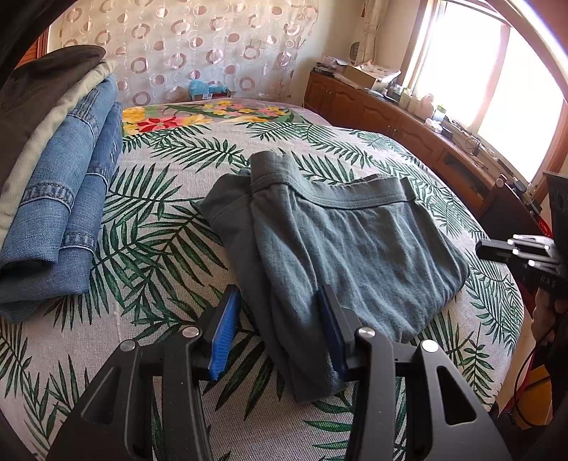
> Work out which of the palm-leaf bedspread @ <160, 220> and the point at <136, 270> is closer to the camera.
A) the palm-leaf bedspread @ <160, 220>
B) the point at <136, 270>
B
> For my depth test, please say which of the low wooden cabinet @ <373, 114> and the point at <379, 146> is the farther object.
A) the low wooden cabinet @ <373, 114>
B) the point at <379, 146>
A
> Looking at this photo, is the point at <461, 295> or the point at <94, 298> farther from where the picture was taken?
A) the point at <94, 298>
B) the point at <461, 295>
B
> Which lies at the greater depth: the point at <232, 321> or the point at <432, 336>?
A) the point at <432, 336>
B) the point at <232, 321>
A
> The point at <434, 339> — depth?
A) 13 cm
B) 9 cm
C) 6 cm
A
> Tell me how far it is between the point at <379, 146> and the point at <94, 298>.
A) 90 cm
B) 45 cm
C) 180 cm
B
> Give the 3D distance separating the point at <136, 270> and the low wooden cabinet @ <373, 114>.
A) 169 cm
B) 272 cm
A
